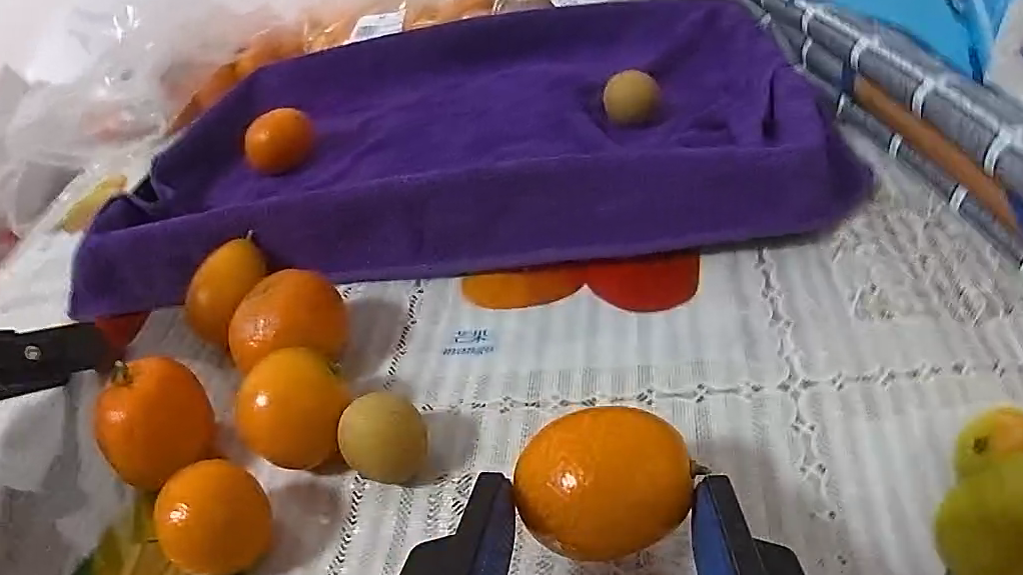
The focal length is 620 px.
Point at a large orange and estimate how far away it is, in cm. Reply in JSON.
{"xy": [605, 478], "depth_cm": 10.7}
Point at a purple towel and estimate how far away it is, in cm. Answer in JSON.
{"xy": [466, 149], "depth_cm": 27.9}
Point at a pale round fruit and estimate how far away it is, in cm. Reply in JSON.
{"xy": [382, 438], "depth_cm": 14.8}
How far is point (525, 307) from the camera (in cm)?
20.4
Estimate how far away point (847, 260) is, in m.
0.20
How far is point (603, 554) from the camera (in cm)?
11.3
